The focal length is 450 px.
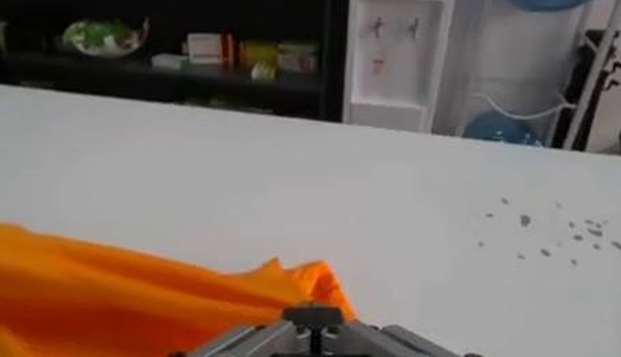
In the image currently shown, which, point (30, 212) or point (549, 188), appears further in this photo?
point (549, 188)

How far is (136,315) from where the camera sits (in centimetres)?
26.1

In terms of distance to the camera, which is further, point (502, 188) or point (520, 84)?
point (520, 84)

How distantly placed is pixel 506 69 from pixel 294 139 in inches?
58.26

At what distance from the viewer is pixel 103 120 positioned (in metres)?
0.567

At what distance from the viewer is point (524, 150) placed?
20.25 inches

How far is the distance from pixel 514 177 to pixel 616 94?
5.195ft

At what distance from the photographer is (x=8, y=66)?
184.8 cm

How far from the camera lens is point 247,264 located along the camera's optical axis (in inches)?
13.69

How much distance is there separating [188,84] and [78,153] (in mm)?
1599

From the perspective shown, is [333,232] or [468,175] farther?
[468,175]

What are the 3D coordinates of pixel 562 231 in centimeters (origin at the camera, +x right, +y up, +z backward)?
(21.6, -4.6, -39.1)

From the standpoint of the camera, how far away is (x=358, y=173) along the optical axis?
465 mm

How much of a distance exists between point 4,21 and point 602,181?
7.774 ft

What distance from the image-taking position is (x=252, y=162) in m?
0.480

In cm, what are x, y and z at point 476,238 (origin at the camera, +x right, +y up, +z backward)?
(13.9, -5.1, -38.1)

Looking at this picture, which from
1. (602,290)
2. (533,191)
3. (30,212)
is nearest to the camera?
(602,290)

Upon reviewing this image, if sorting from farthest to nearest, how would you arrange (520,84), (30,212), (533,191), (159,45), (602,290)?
(159,45) > (520,84) > (533,191) > (30,212) > (602,290)

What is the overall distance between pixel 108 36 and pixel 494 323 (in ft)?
5.932

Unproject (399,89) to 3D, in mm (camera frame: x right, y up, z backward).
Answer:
(292, 289, -1519)

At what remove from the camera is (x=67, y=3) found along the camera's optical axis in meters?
1.959

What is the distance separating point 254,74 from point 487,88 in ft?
2.952

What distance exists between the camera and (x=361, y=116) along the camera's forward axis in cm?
155.7
